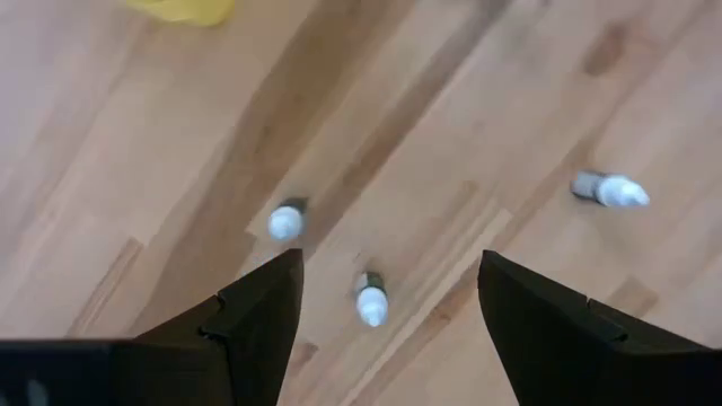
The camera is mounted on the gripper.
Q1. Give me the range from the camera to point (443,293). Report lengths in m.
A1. 0.255

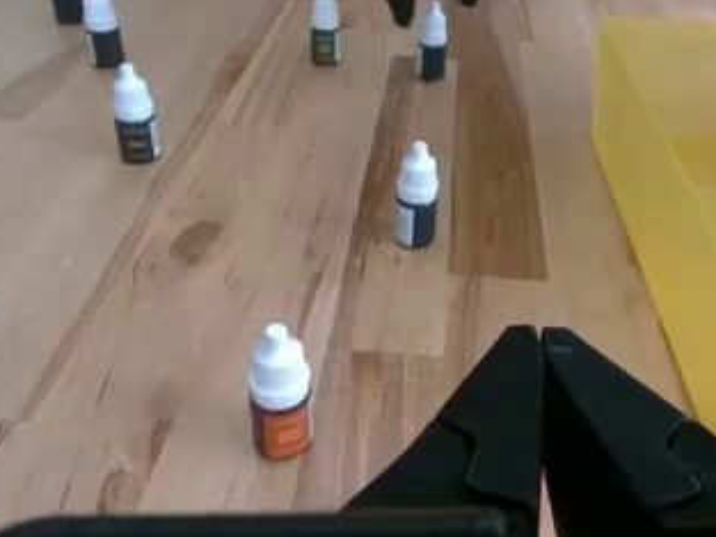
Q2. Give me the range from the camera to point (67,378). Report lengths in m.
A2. 0.277

